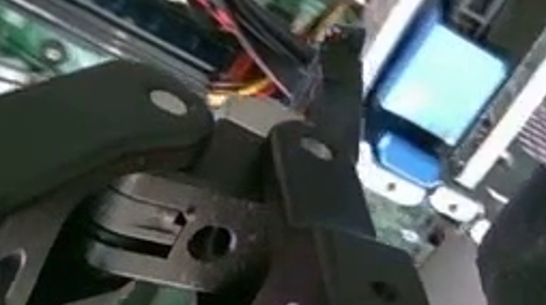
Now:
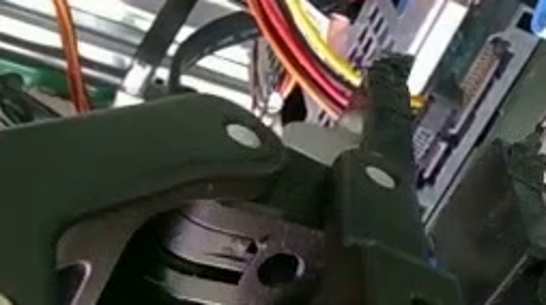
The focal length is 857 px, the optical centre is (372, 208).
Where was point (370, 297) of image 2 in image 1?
on the gripper
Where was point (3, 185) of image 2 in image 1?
on the gripper
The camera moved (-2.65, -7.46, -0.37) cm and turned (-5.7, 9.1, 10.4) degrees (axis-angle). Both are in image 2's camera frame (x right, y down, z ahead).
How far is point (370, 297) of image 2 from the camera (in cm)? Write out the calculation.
Same point in image 1: it moves with the camera, so can't triangulate
Estimated depth: about 8.8 cm
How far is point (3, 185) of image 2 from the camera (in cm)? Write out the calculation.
Same point in image 1: it moves with the camera, so can't triangulate
Estimated depth: about 8.1 cm
